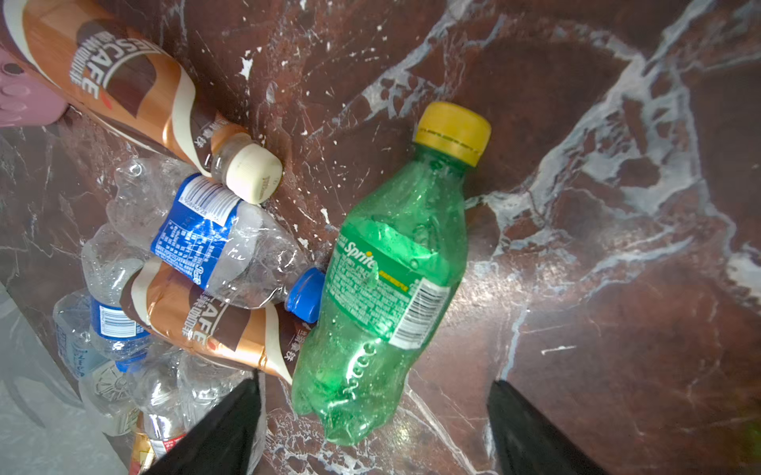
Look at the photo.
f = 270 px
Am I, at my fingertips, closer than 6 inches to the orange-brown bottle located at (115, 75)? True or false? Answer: false
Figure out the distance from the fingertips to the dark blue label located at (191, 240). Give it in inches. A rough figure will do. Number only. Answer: 6
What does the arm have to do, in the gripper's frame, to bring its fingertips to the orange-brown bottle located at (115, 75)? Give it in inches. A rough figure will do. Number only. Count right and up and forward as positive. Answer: (-5, 4, 4)
